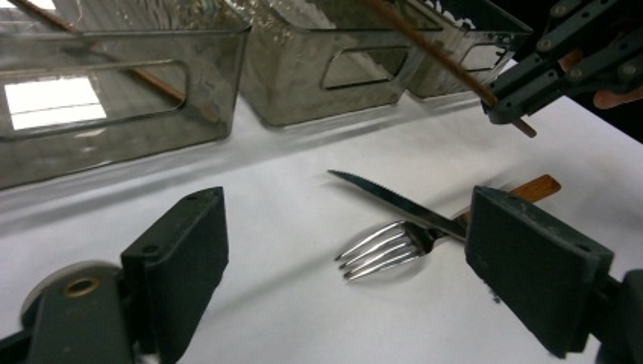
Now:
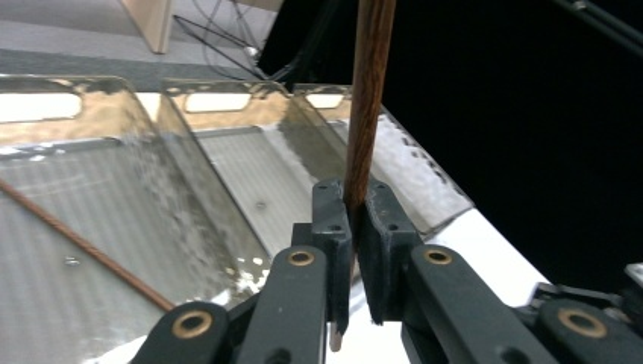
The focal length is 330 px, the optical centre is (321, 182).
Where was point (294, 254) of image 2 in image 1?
on the gripper
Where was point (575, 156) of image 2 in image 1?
out of view
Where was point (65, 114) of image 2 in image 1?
out of view
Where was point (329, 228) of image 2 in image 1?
on the gripper
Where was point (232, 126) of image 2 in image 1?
out of view
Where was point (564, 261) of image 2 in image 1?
out of view
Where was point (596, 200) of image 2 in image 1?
out of view
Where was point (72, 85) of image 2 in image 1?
out of view
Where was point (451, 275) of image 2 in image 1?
on the gripper
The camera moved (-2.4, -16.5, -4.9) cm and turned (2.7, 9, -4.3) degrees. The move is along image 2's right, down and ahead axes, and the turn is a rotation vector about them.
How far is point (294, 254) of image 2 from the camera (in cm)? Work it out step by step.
Match in image 1: it moves with the camera, so can't triangulate
Depth by eye ~ 7.3 cm
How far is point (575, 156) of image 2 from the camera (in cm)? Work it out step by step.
Match in image 1: out of view, so can't triangulate
Depth by eye ~ 93.8 cm
